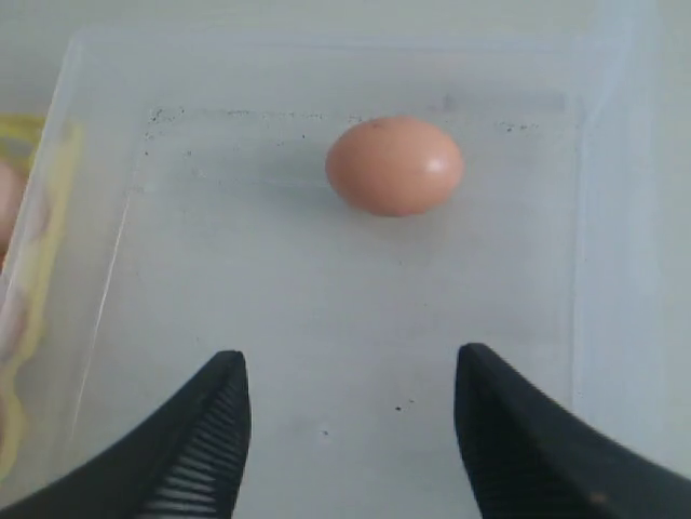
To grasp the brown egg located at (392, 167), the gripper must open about 4.0 cm.
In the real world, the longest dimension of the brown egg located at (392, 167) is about 5.6 cm.
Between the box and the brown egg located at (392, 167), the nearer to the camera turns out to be the brown egg.
